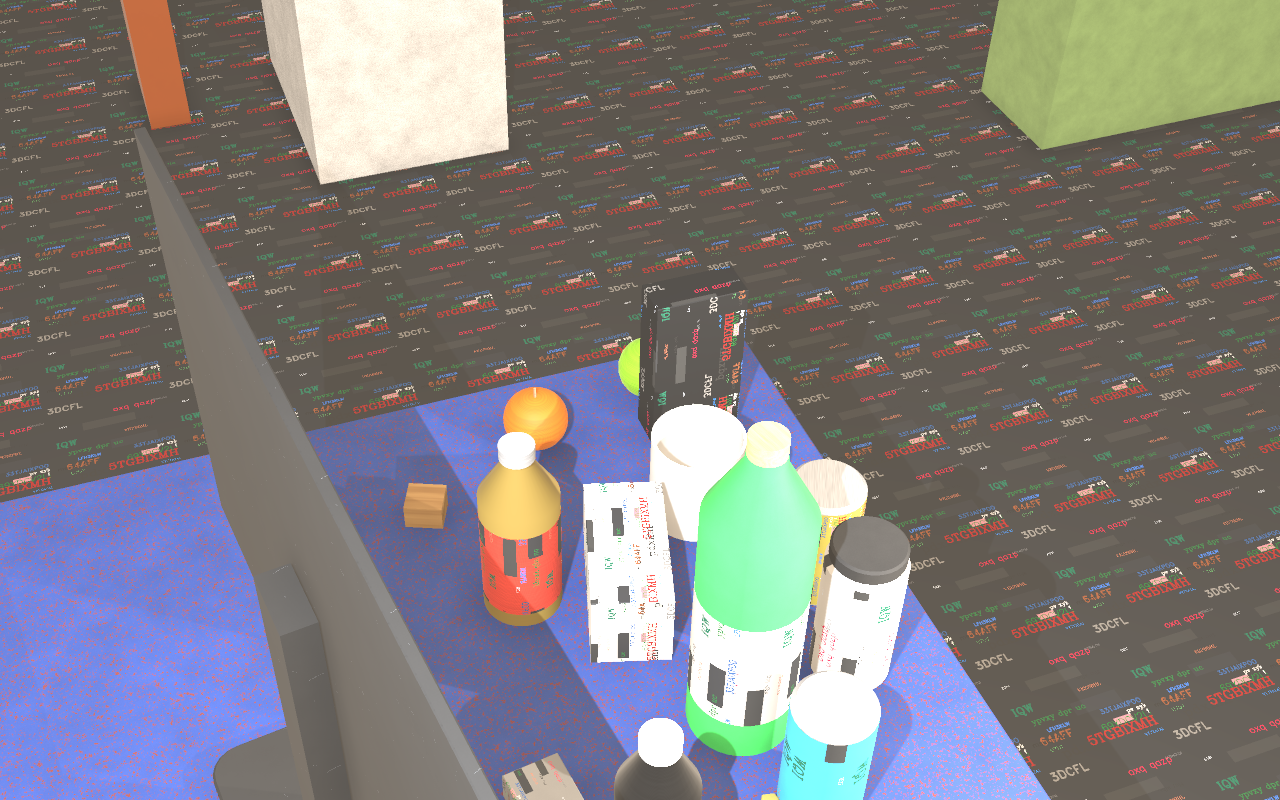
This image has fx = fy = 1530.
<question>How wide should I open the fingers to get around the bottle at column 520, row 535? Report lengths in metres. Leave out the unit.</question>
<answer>0.07</answer>
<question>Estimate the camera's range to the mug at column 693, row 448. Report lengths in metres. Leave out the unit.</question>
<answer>1.42</answer>
